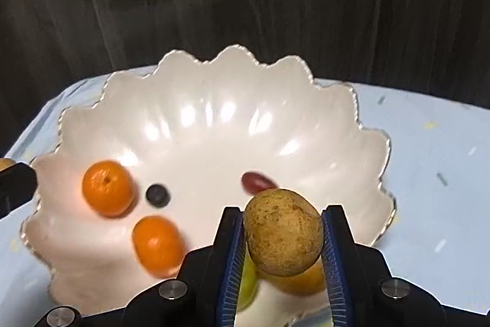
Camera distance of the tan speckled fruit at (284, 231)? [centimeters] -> Roughly 10 cm from the viewpoint.
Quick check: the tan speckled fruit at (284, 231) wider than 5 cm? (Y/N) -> N
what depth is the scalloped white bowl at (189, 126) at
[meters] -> The depth is 0.36 m.
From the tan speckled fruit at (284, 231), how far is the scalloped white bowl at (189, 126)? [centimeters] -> ~27 cm
